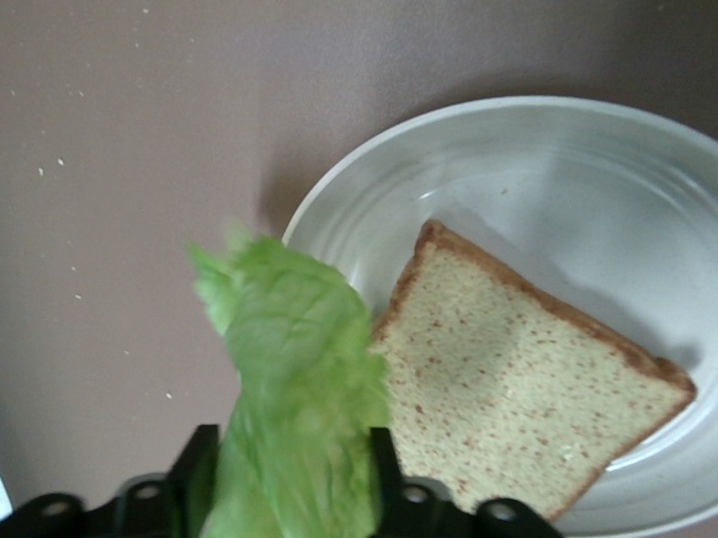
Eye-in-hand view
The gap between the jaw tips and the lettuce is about 35 mm.
